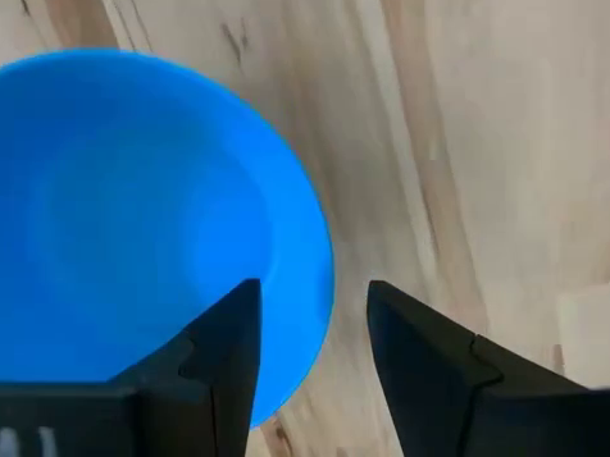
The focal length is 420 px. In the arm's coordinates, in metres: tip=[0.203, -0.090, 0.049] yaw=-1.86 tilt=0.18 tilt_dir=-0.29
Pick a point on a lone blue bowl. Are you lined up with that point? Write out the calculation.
Lone blue bowl: pixel (115, 227)
Where the gripper would land: (314, 272)
Gap right in the image ≈ -0.078 m
Gap up in the image ≈ 0.011 m
Image right, in the arm's axes = (cos(yaw), sin(yaw)) = (cos(-1.86), sin(-1.86)) = (-0.285, -0.958)
Image up, in the arm's axes = (-sin(yaw), cos(yaw)) = (0.958, -0.285)
Move = gap right × image right + gap up × image up = -0.078 × (-0.285, -0.958) + 0.011 × (0.958, -0.285) = (0.033, 0.072) m
Target = tip + move = (0.203, -0.090) + (0.033, 0.072) = (0.236, -0.018) m
Distance to move = √(0.033² + 0.072²) = 0.079 m
Lined up (within 0.02 m)? 0.079 ≥ 0.02, so no
